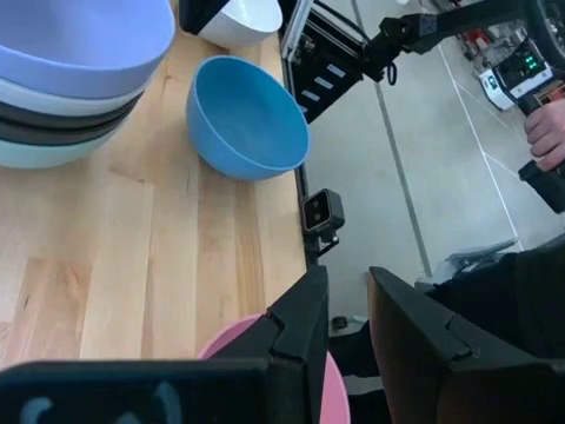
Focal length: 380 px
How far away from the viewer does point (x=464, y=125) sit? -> 3795 mm
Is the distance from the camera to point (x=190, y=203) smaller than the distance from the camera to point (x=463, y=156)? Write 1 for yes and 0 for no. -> 1
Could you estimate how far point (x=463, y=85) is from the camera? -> 4372 mm
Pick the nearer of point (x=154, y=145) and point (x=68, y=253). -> point (x=68, y=253)
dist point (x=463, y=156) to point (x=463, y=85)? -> 1474 mm
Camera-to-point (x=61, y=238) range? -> 318 mm
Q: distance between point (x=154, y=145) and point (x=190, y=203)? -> 72 mm
